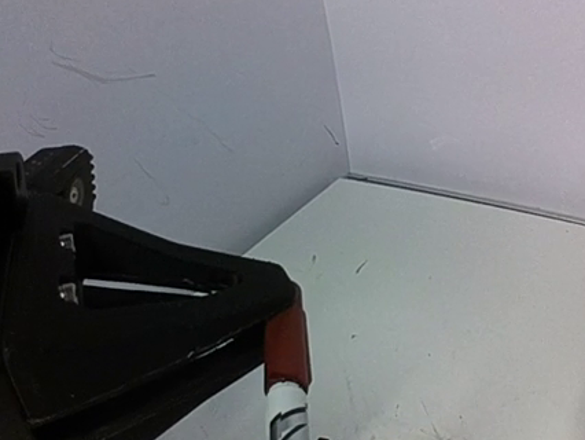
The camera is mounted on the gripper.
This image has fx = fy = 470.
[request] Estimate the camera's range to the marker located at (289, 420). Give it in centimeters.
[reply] ~9.6 centimeters
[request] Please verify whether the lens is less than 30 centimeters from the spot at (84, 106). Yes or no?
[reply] No
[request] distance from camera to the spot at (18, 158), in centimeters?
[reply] ~12.0 centimeters
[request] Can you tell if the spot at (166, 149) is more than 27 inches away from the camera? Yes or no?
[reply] No
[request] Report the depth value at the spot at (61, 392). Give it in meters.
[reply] ~0.087 meters
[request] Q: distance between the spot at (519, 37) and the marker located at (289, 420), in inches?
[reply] ~22.4 inches
